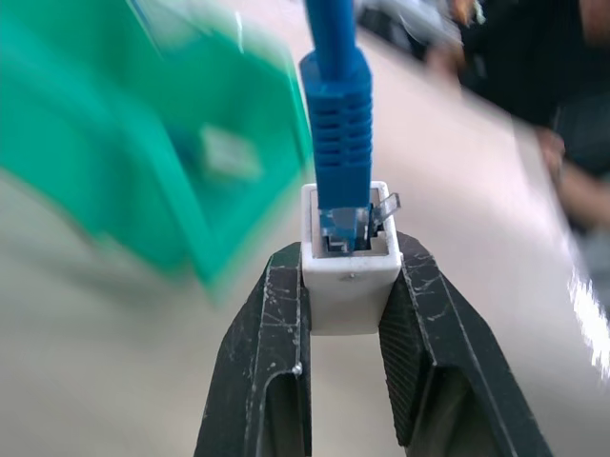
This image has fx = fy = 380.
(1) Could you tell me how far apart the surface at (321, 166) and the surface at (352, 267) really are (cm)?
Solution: 1.9
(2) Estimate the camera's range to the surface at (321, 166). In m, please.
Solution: 0.065
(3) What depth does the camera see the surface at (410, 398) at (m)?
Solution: 0.062
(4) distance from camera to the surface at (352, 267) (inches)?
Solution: 2.7
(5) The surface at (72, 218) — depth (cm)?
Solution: 15.7
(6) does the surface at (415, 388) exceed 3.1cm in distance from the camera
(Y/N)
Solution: Y
